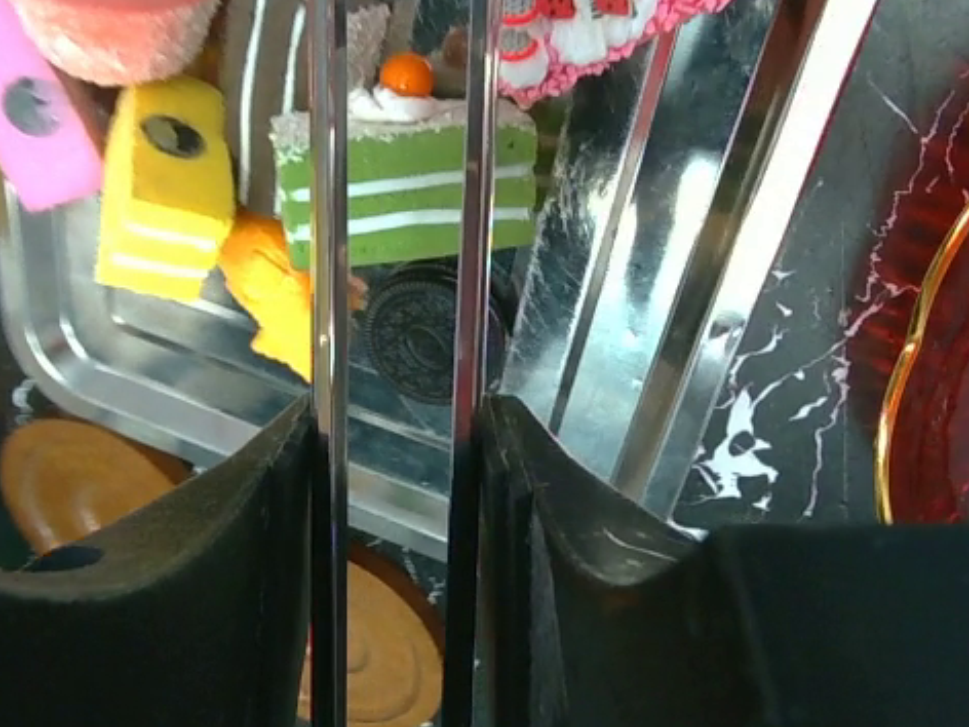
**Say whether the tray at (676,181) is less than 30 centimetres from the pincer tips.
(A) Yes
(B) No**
(A)

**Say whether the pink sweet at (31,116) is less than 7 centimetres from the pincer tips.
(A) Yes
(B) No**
(B)

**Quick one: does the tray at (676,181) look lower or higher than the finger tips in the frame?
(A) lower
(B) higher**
(B)

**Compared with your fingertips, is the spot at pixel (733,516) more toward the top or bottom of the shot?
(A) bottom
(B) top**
(A)

